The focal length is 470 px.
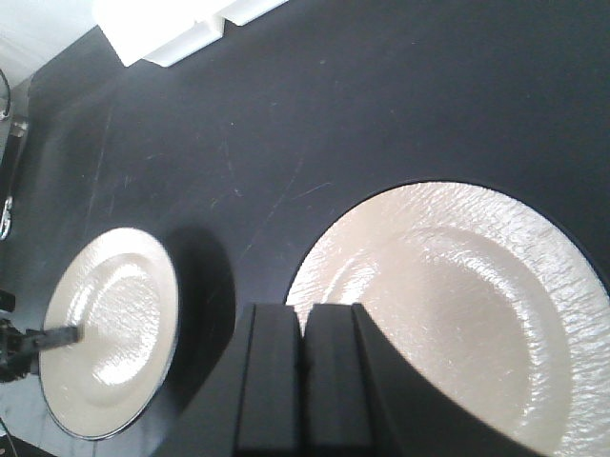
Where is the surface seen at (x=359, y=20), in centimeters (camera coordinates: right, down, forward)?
(5.3, -18.6, 45.6)

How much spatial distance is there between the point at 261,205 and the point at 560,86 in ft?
0.909

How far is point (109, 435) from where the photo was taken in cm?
44.9

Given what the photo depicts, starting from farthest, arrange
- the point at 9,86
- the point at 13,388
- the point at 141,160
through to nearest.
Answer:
the point at 9,86 → the point at 13,388 → the point at 141,160

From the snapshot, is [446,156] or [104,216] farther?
[104,216]

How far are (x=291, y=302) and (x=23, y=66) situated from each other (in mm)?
1042

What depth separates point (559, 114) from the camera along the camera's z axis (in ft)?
1.023

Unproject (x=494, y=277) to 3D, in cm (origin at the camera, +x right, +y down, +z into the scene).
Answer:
(10.7, 3.6, 26.8)

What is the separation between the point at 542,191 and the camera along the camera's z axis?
304mm

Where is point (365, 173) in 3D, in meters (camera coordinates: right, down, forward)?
(0.052, -0.034, 0.401)

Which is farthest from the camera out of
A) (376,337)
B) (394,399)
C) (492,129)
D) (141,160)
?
(141,160)

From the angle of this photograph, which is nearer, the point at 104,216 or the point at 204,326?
the point at 204,326

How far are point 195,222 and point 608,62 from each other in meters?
0.409

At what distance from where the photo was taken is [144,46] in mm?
601

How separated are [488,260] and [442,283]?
0.105 feet

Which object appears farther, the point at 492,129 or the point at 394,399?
the point at 492,129

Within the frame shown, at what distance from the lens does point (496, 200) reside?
0.274 metres

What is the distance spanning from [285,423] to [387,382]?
1.8 centimetres

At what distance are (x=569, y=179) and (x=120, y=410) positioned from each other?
0.442m

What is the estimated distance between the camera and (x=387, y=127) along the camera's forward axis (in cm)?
39.9

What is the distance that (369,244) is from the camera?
331mm

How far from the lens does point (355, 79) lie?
43.9 centimetres

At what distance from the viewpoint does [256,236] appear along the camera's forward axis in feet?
1.532
